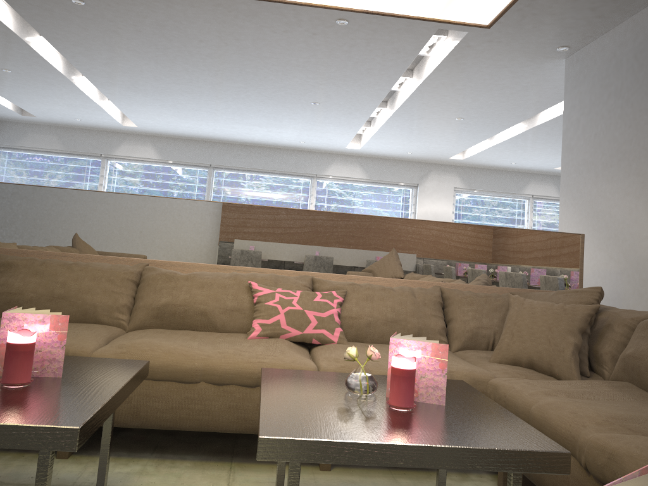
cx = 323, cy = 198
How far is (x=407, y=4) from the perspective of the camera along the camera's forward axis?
246 cm

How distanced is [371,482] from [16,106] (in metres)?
8.27

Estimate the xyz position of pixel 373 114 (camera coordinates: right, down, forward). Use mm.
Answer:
(650, -1123, 7414)

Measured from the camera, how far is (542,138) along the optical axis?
23.7 ft

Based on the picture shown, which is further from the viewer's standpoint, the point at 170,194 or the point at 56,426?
the point at 170,194

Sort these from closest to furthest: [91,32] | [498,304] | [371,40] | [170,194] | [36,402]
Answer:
1. [36,402]
2. [498,304]
3. [371,40]
4. [91,32]
5. [170,194]

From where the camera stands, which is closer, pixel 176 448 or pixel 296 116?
pixel 176 448

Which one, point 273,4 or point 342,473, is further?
point 273,4

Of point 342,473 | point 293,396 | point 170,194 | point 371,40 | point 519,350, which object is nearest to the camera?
point 293,396

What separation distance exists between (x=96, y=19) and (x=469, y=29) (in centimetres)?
292

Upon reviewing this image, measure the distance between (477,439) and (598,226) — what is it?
3.07 m

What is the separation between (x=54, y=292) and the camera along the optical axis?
2.42m

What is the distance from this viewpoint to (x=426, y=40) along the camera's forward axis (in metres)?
4.36

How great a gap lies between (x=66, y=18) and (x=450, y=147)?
551 cm

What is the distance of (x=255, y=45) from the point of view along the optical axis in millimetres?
4763

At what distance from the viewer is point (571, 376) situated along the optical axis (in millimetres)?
2102

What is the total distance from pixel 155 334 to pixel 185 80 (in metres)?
4.13

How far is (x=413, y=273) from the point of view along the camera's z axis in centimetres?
295

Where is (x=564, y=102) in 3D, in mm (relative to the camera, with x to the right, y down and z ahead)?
(1914, -769, 4447)

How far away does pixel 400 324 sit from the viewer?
2.55m

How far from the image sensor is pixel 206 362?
78.6 inches

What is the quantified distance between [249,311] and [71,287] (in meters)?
0.78

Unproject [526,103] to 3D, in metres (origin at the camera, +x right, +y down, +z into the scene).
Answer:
(2.10, -0.99, 5.79)
